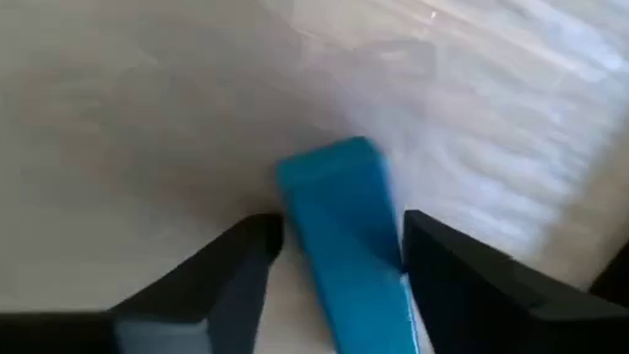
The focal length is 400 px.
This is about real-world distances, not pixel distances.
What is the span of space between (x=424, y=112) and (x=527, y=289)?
0.048 meters

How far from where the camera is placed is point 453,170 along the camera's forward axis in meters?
0.110

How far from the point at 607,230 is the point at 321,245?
0.101m

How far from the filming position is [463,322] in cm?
7.9

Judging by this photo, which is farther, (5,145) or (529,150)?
(529,150)

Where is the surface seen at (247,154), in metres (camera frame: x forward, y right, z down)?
(0.094, -0.016, -0.005)

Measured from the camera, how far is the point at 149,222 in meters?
0.097

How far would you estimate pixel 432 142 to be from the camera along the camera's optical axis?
10.4 centimetres

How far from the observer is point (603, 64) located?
10.5cm

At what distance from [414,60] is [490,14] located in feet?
0.065

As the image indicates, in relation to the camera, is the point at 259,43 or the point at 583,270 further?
the point at 583,270

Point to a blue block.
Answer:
(349, 254)

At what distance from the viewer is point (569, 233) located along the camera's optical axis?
0.131 meters

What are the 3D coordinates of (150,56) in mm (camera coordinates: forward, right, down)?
(80, -34, -25)

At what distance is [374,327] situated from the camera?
0.360 feet

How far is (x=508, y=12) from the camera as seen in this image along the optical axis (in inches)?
3.67

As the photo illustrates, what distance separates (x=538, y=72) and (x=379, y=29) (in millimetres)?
44
